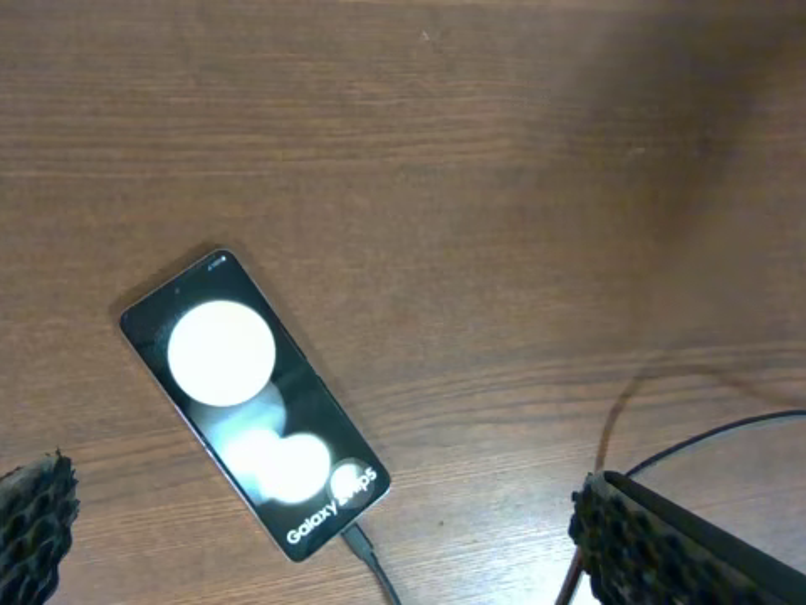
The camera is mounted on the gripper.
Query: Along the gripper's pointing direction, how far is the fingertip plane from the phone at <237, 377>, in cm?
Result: Roughly 17.4 centimetres ahead of the tips.
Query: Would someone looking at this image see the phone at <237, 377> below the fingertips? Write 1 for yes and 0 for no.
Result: 0.
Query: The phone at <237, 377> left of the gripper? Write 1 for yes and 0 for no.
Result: 1
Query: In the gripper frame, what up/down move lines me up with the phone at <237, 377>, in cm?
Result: Shift 9.1 centimetres down.
